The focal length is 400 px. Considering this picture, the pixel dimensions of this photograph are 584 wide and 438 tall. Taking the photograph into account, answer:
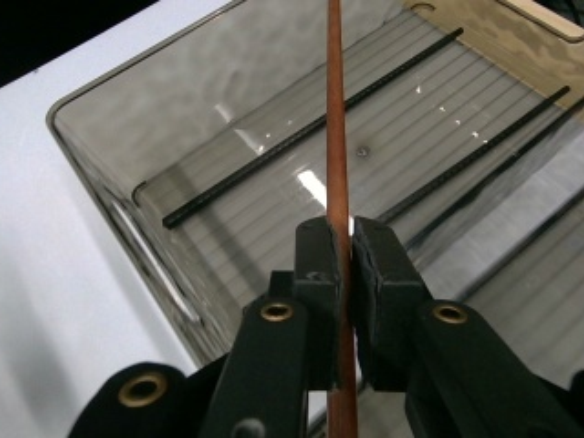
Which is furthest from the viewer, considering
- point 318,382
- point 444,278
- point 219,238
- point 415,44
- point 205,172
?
point 415,44

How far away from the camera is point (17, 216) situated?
25.5cm

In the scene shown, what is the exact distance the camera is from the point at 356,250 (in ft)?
0.30

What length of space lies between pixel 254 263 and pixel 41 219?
0.468 feet

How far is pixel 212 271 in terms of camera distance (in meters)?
0.22

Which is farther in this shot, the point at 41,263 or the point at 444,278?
the point at 41,263

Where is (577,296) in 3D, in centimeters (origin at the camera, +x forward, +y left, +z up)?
(19.1, -14.1, -3.8)

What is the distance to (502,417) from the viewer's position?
47mm

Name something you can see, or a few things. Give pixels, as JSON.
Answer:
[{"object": "thin brown chopstick", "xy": [334, 128]}]

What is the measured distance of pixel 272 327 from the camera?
6.4 cm

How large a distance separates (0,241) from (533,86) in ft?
1.15

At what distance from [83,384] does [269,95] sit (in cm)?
20.1

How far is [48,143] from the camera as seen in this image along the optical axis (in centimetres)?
27.9

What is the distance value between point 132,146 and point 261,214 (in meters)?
0.08

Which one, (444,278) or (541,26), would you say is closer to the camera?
(444,278)

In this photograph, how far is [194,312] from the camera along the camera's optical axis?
173 mm

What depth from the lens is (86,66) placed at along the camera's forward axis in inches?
12.12

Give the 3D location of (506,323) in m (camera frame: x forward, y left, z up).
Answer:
(0.190, -0.104, -0.051)
